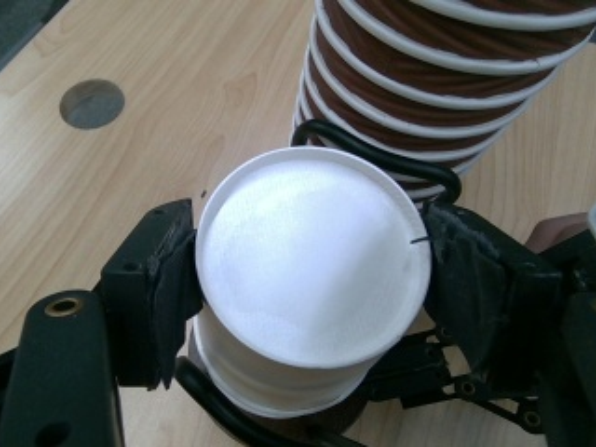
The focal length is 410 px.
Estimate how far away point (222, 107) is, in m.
0.317
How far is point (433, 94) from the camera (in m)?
0.124
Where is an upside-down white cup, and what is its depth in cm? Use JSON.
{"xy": [310, 252], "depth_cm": 9.7}
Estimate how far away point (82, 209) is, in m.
0.276
